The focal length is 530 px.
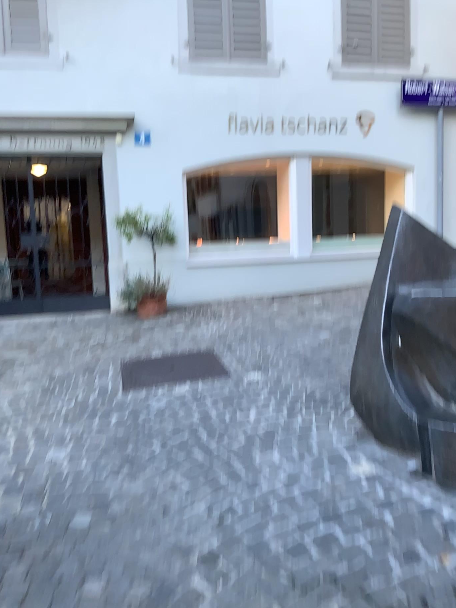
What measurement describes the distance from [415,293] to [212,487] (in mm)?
1282

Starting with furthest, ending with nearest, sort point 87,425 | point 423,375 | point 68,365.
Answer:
1. point 68,365
2. point 87,425
3. point 423,375

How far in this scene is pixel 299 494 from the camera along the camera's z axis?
2327 millimetres

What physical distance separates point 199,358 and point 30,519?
207 centimetres

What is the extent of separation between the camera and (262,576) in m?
1.91

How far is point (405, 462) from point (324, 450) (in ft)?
1.34

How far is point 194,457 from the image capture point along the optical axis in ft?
9.06

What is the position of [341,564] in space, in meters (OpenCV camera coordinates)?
(0.39, 0.89, 1.82)

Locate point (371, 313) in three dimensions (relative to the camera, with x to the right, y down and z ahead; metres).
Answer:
(0.71, 0.05, 2.64)

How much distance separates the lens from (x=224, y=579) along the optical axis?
1.94 meters

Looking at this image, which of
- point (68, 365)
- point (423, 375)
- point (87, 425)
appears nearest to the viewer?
point (423, 375)

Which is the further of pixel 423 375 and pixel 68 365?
pixel 68 365

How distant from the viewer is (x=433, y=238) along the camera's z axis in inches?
105

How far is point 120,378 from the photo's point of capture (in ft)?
12.9

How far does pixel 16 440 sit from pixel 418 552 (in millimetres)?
2378

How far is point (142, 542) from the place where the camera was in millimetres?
2116

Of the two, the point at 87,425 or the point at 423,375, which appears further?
the point at 87,425

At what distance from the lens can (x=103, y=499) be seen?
244cm

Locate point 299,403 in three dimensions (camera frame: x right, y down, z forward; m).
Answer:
(0.45, 0.62, 3.35)

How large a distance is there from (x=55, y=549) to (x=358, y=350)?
1.63 m

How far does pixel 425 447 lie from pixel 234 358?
7.27 feet

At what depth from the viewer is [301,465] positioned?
2.58 m
